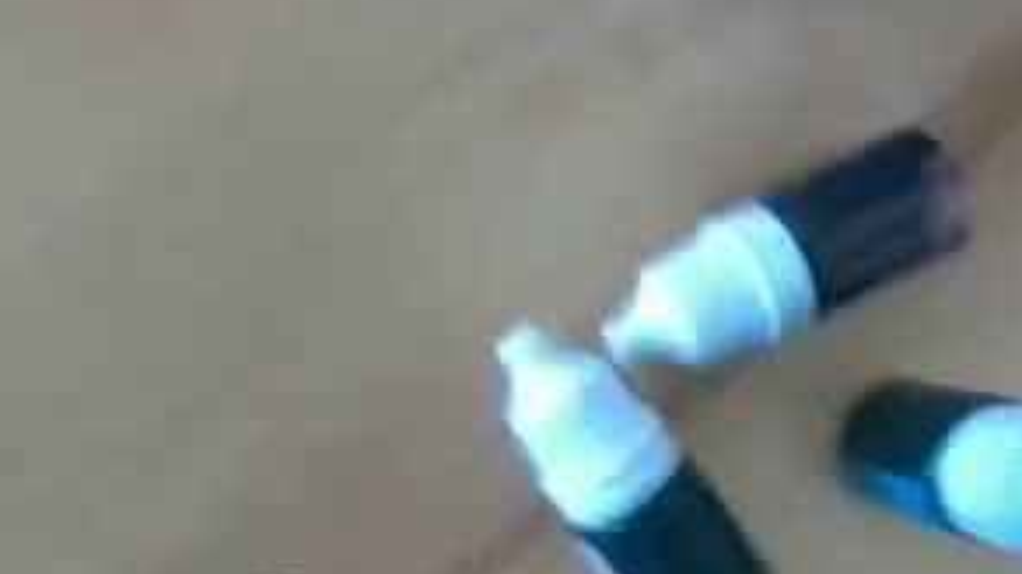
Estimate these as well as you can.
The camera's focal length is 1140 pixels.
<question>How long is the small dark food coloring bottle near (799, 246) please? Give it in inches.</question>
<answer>2</answer>
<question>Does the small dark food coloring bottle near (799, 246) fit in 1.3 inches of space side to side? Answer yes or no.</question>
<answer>Yes</answer>
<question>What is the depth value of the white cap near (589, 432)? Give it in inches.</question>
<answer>5</answer>
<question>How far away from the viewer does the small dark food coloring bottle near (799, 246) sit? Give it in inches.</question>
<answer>5</answer>
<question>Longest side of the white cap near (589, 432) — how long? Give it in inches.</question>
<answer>1</answer>
